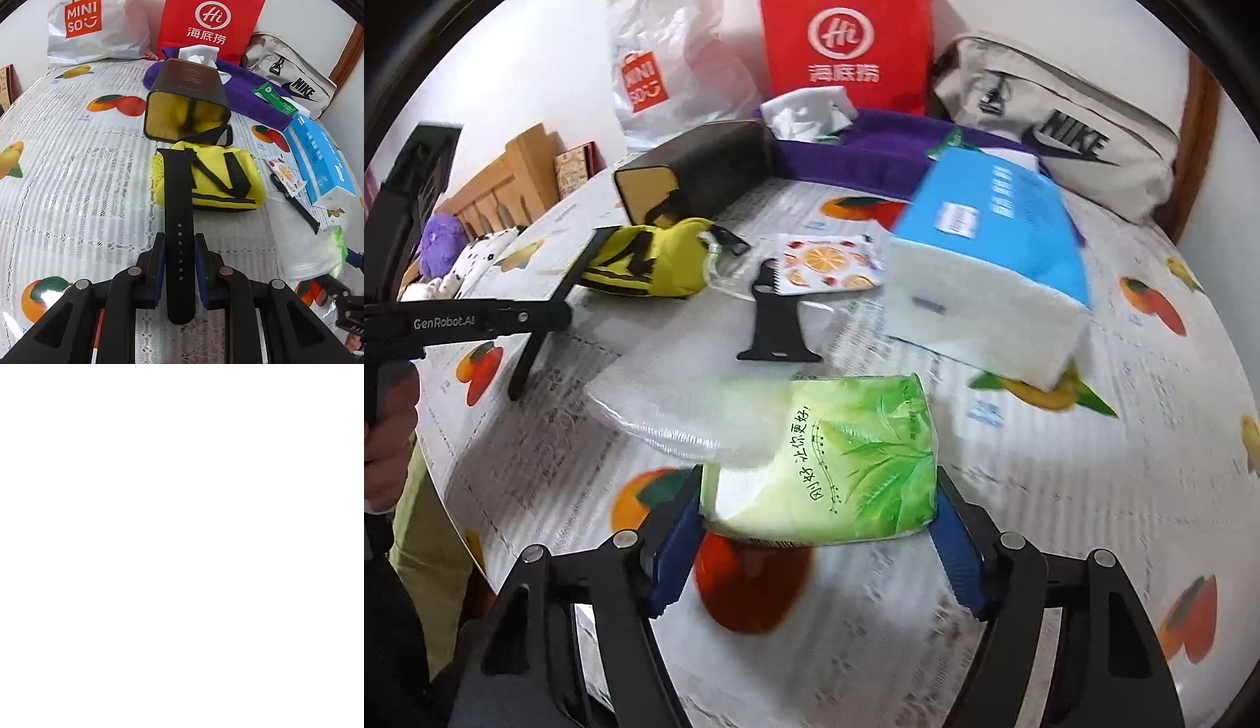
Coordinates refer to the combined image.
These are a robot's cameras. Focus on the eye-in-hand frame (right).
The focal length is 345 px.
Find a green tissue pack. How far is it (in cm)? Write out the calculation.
Position in the image: (857, 465)
Edges: (704, 464), (936, 458)
Apparent size = √((936 − 704)² + (464 − 458)²) = 232 px
Real size ≈ 7.1 cm
Distance from the camera = focal length × real size / apparent size = 345 × 7.1 / 232 = 10.6 cm
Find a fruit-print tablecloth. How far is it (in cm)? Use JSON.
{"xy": [1065, 504], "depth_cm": 10.8}
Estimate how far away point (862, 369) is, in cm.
15.1
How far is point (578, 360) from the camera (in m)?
0.165
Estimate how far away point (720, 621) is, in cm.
9.4
